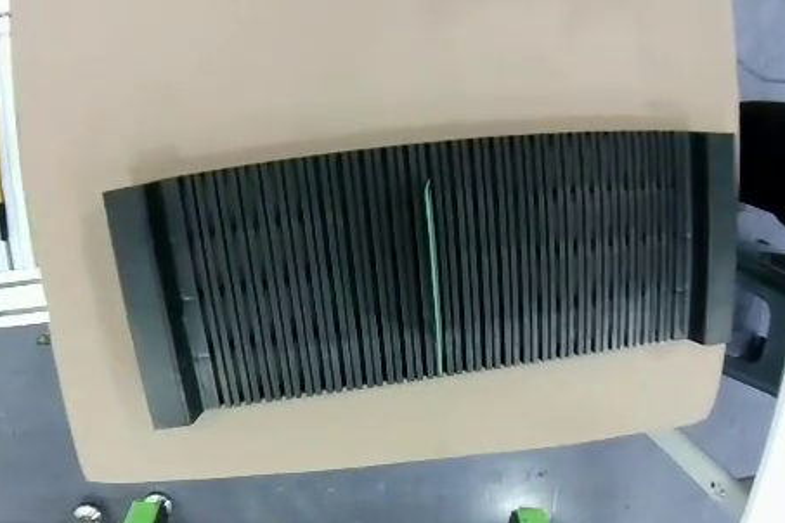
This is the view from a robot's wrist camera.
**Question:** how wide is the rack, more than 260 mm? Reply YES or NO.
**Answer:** NO

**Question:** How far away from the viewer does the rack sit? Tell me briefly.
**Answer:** It's about 443 mm away.

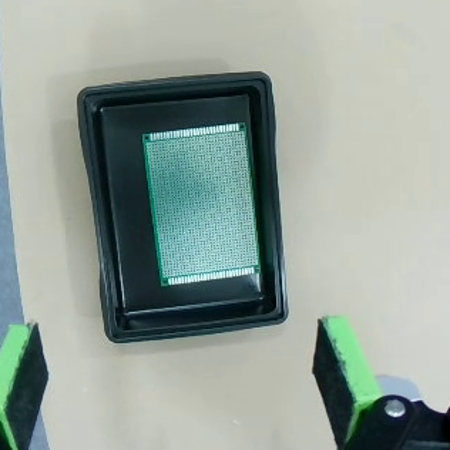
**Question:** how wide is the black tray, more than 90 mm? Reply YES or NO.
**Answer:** YES

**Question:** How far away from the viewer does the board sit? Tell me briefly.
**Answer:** It's about 394 mm away.

